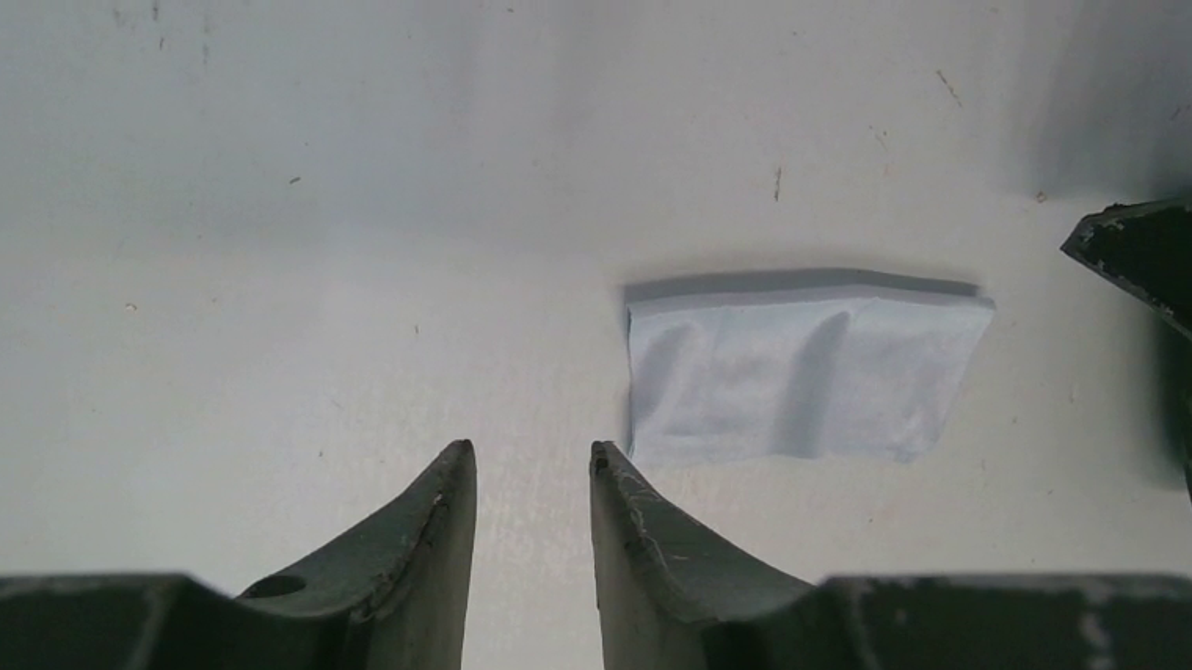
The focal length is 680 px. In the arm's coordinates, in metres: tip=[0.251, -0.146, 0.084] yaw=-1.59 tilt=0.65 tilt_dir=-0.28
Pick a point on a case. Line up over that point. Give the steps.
Case: pixel (1147, 259)
Where the gripper would land: (487, 373)
Error right in the picture ≈ 0.192 m
Error up in the picture ≈ 0.039 m
Picture right, in the arm's axes = (cos(yaw), sin(yaw)) = (cos(-1.59), sin(-1.59)) = (-0.019, -1.000)
Picture up, in the arm's axes = (-sin(yaw), cos(yaw)) = (1.000, -0.019)
Move = error right × picture right + error up × picture up = 0.192 × (-0.019, -1.000) + 0.039 × (1.000, -0.019) = (0.035, -0.193) m
New position = tip + move = (0.251, -0.146) + (0.035, -0.193) = (0.286, -0.339) m
Distance to move = √(0.035² + (-0.193)²) = 0.196 m
Already lined up (within 0.02 m)? 0.196 ≥ 0.02, so no
